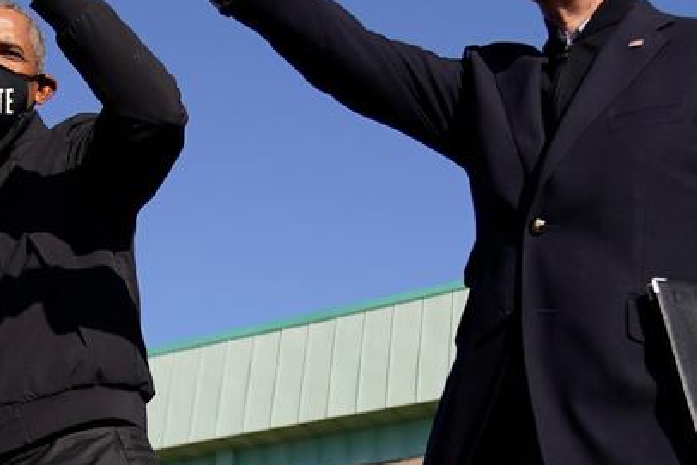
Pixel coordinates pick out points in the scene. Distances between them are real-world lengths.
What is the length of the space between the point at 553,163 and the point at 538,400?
54 cm

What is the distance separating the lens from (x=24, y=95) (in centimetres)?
567

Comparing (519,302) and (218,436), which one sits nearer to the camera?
(519,302)

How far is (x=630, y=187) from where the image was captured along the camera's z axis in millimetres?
4174

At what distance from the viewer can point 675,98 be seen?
4269mm

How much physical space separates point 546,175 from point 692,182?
0.31 m

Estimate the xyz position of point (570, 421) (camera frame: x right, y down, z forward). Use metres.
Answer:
(0.45, 0.39, 4.04)

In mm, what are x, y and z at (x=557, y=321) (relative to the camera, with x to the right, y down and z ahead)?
(435, 186, 4115)

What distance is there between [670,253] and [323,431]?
26.4 meters

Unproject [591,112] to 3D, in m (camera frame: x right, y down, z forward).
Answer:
(0.53, -0.26, 4.30)

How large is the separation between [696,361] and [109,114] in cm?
211

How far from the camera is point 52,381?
536cm

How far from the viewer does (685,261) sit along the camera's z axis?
4.13 metres

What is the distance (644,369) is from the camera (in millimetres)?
4027

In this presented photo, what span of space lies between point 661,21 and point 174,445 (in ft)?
89.7

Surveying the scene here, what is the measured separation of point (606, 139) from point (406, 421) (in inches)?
1001

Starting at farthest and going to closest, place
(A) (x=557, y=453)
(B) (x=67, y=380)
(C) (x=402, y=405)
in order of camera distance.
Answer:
(C) (x=402, y=405) > (B) (x=67, y=380) > (A) (x=557, y=453)

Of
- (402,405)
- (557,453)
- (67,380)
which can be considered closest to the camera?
(557,453)

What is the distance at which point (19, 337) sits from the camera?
5.43 meters

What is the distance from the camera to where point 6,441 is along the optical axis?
5.33 m

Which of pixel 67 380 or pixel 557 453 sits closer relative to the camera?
pixel 557 453

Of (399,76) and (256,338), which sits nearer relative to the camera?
(399,76)

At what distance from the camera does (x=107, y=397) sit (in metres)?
5.39
